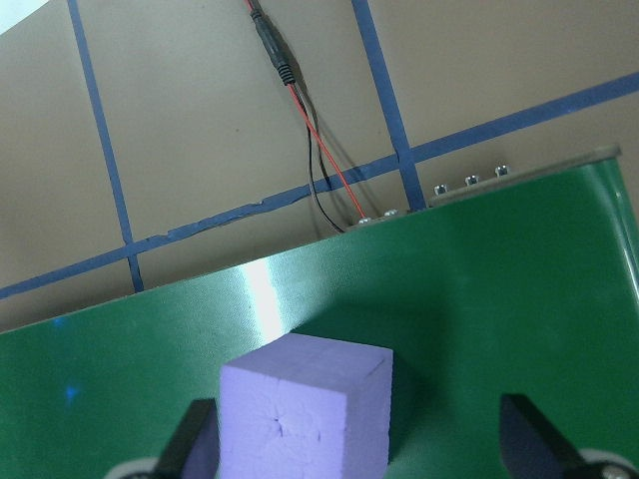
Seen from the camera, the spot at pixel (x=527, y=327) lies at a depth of 20 cm.
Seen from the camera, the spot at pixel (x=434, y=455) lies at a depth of 22 cm.
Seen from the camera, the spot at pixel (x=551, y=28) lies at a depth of 26 cm.
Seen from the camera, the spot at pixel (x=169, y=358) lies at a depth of 28 cm.
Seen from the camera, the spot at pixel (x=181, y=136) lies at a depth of 36 cm.
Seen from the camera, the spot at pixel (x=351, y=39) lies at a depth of 30 cm.
